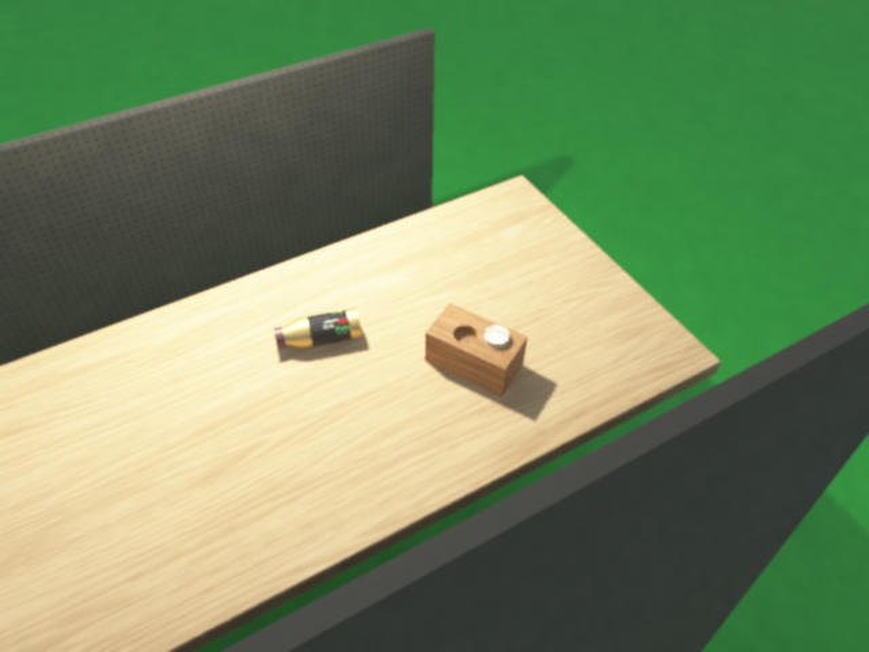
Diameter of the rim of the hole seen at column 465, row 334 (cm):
3.3
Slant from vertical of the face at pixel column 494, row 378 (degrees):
0
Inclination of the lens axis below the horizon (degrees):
48
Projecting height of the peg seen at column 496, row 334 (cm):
0.9
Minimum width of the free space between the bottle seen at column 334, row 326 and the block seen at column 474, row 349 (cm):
9.6
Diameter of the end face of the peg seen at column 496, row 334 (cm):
3.3
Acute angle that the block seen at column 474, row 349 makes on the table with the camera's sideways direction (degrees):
31
